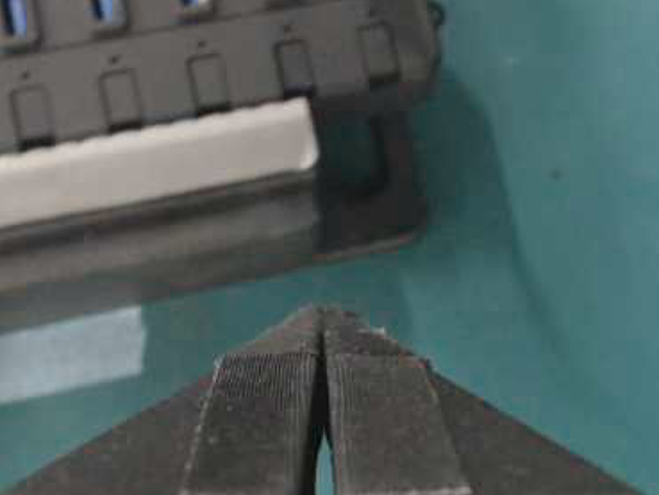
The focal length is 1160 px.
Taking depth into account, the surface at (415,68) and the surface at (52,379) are 12.7 cm apart.
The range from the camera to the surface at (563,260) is 32.5 cm.
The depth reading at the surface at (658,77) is 33.9 cm.
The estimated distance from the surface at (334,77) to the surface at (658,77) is 11.3 cm.
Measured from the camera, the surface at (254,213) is 27.6 cm away.
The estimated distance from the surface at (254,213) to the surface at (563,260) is 9.7 cm.
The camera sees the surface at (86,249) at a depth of 27.3 cm.
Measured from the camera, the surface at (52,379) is 31.1 cm away.
